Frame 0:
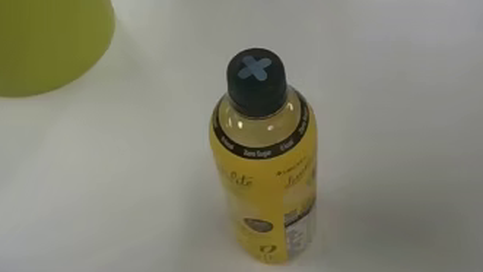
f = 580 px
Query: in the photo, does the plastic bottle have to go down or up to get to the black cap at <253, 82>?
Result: up
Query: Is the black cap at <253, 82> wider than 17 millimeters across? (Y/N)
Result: Y
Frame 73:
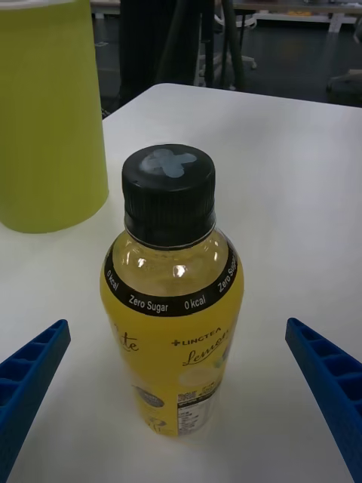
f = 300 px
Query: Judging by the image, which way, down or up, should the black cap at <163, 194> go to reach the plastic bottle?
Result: down
